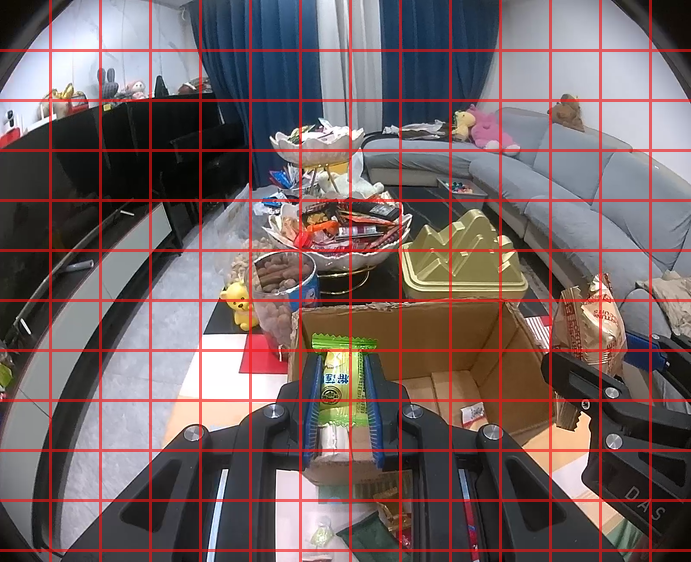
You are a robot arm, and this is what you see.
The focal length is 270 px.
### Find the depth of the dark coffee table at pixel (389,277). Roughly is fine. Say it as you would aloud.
fifty-four centimetres

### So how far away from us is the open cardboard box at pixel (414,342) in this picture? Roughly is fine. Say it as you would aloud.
twenty-nine centimetres

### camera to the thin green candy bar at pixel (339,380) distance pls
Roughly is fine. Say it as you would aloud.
eleven centimetres

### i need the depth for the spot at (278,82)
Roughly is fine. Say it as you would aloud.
one hundred seventy-nine centimetres

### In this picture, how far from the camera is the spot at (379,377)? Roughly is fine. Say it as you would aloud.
ten centimetres

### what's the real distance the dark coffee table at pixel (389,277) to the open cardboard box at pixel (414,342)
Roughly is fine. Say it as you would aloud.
twenty-six centimetres

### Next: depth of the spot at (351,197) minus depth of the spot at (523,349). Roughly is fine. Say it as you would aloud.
thirty-eight centimetres

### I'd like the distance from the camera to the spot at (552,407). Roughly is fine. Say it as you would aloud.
seventeen centimetres

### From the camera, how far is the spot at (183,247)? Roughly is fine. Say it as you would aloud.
one hundred sixty centimetres

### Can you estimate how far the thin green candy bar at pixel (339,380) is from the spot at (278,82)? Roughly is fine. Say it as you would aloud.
two hundred sixty-four centimetres

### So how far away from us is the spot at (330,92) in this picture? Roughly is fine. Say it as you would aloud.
one hundred eighty-nine centimetres

